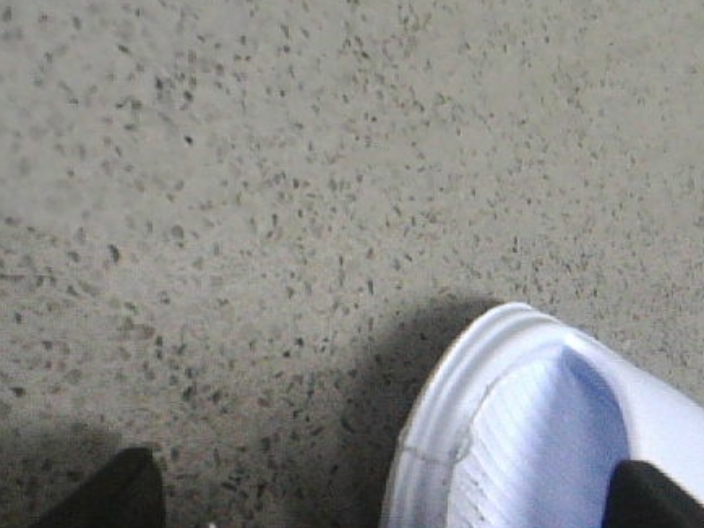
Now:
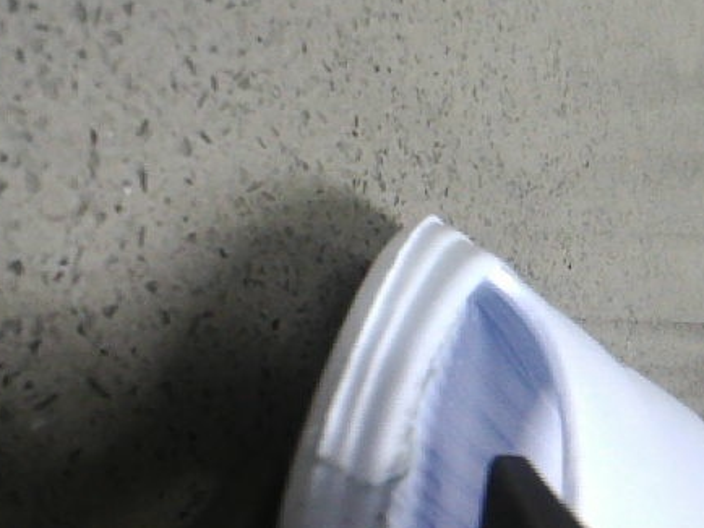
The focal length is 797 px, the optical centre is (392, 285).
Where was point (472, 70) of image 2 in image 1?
[610, 196]
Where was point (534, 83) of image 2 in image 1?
[670, 201]
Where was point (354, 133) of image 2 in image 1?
[514, 249]
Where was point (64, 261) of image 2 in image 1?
[325, 340]
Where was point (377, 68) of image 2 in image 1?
[529, 201]
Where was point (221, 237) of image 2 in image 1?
[421, 326]
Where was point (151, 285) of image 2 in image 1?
[377, 358]
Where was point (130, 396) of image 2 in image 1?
[366, 433]
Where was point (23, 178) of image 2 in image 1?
[302, 287]
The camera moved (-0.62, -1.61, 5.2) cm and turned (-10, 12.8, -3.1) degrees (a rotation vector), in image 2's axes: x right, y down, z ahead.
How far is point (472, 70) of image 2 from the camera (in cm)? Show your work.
In image 1: (610, 196)
Lens distortion: small
Without the rotation = (610, 196) rotated by (10, -12.8, 3.1) degrees = (439, 64)
Disparity in x = 439 − 472 = -33 px
Pixels from centre = 439 − 392 = 47 px
Depth = (focal length × move right − pixels from centre × move ahead) / disparity = (797 × (-0.62) − 47 × 5.2) / (-33) = (-494.14 − 244.4) / (-33) = -738.54 / (-33) = 22.4 cm
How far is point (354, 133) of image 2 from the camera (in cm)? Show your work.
In image 1: (514, 249)
Lens distortion: small
Without the rotation = (514, 249) rotated by (10, -12.8, 3.1) degrees = (341, 110)
Disparity in y = 110 − 133 = -23 px
Pixels from centre = 110 − 285 = -175 px
Depth = (focal length × move down − pixels from centre × move ahead) / disparity = (797 × (-1.61) − (-175) × 5.2) / (-23) = (-1283.17 − (-910)) / (-23) = -373.17 / (-23) = 16.2 cm
